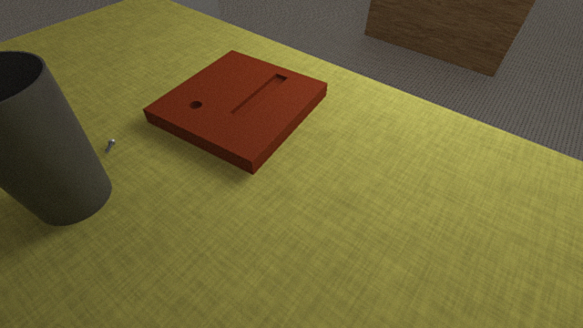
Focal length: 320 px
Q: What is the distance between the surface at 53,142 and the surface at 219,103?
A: 22.0 cm
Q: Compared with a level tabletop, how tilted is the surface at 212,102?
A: 0°
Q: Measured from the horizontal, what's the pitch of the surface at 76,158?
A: 87°
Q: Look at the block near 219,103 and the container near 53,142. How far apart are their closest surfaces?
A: 9.8 cm
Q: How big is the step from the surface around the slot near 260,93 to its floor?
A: 0.7 cm
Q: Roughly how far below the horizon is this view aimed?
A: 48°
